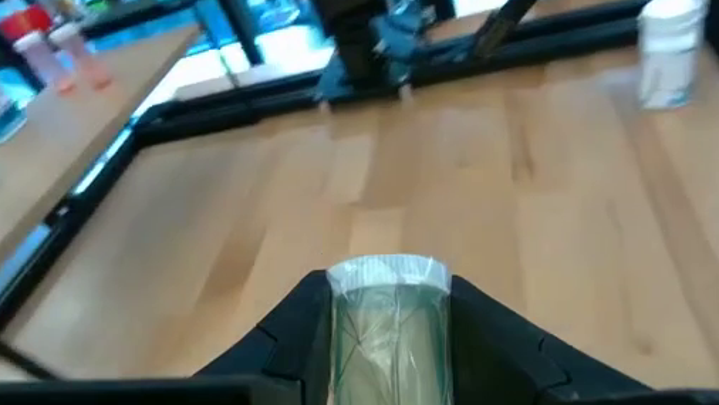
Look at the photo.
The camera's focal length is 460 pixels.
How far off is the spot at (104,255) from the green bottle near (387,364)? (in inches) 20.8
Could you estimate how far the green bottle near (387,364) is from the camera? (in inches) 3.3
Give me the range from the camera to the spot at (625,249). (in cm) 32.2
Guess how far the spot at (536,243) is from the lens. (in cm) 34.8
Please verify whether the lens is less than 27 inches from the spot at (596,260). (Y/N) Y
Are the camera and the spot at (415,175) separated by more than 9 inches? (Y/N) Y
